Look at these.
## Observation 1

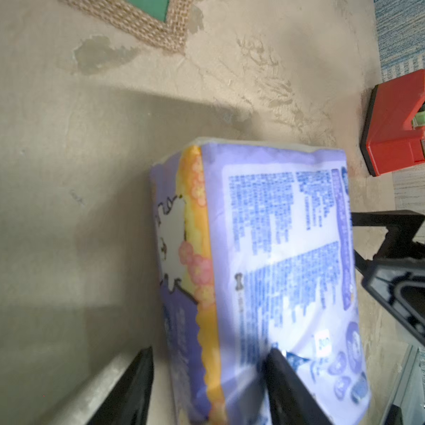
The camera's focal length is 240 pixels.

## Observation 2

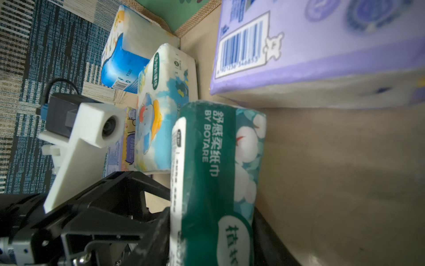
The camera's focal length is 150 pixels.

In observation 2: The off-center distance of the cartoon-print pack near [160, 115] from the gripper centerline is 0.055 m left.
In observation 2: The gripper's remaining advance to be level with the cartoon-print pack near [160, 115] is 0.089 m.
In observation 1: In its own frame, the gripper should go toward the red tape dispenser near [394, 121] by 0.247 m right and 0.039 m up.
